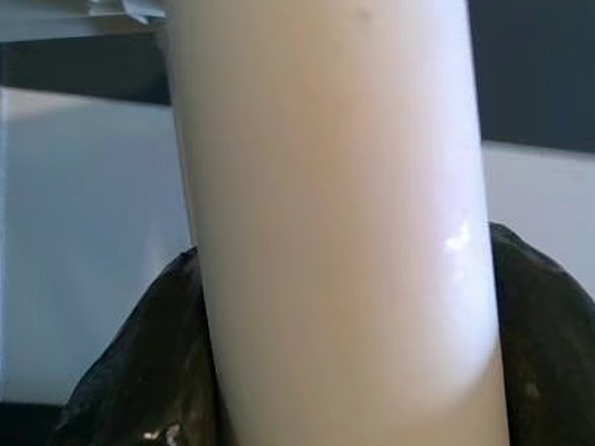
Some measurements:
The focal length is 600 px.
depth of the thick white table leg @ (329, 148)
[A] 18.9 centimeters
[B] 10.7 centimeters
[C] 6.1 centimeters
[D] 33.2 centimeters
C
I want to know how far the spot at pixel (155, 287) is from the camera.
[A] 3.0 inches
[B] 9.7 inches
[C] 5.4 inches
A
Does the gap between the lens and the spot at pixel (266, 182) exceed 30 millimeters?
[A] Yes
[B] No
A
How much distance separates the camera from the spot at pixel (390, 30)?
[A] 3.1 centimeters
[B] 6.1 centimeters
B
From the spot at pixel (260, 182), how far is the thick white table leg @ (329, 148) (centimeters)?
0.8 centimeters
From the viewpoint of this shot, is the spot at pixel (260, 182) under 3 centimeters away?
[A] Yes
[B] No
B
